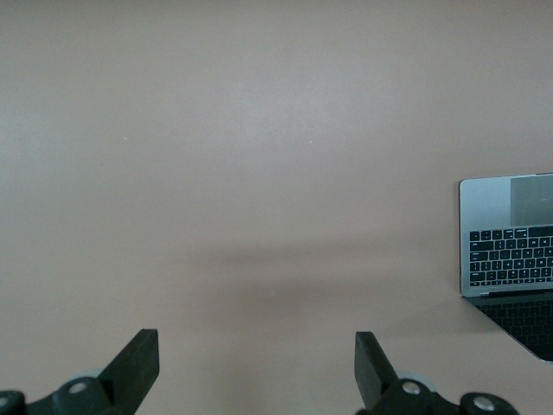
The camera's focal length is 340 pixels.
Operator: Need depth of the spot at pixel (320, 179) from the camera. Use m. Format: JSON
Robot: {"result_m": 0.582}
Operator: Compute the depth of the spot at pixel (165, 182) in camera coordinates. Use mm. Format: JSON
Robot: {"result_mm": 595}
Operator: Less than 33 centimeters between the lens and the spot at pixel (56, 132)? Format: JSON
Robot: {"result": false}
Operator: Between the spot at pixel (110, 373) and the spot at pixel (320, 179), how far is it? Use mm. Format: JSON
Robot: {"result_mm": 498}
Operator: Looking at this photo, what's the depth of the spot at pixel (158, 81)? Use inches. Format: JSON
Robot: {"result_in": 22.6}
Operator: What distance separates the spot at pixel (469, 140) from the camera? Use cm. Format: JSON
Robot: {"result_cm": 56.4}
